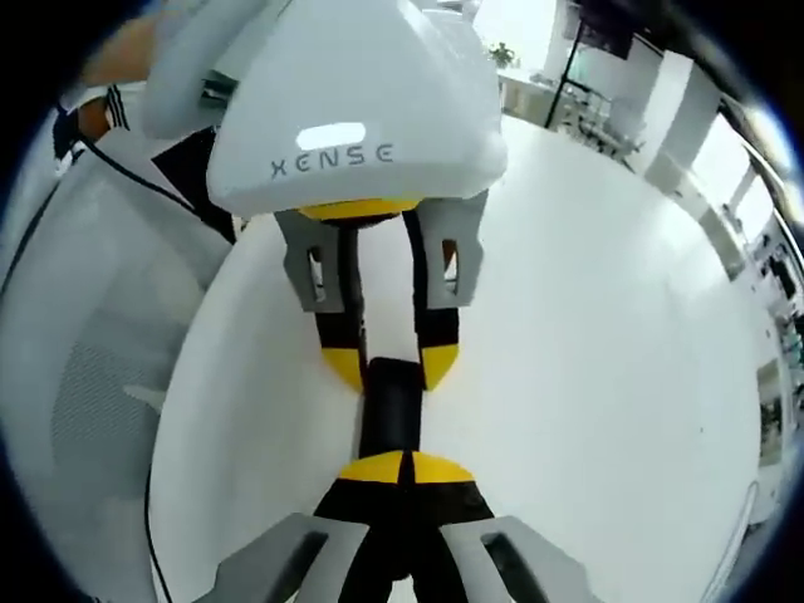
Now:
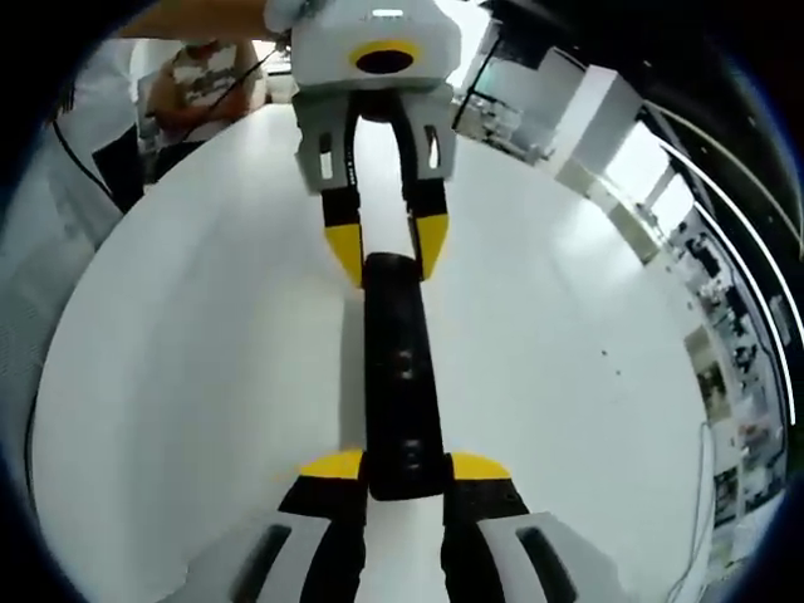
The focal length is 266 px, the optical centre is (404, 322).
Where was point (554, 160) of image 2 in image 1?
[644, 153]
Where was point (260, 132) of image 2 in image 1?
hidden
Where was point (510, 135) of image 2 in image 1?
[603, 124]
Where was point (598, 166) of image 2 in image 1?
[686, 160]
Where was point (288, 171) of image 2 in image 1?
hidden
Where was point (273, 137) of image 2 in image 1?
hidden
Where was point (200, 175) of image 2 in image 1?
hidden
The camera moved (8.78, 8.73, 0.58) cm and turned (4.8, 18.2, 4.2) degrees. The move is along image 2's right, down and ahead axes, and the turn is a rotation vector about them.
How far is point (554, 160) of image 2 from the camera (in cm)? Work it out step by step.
Match in image 1: (644, 153)
Lens distortion: too large to triangulate
Depth by eye ~ 250.0 cm
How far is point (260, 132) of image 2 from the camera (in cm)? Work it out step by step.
Match in image 1: hidden, so can't triangulate
Depth by eye ~ 33.4 cm
